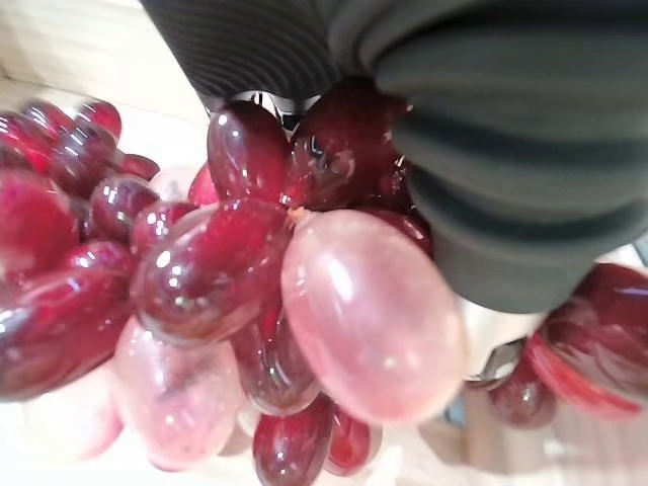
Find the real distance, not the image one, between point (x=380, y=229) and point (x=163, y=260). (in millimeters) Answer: 47 mm.
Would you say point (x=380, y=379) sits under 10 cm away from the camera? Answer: Yes.
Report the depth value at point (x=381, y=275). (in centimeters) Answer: 6.8 cm.
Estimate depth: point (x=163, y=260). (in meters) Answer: 0.066 m.
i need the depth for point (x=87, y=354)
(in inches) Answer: 3.1 in.
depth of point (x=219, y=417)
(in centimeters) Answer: 8.0 cm.
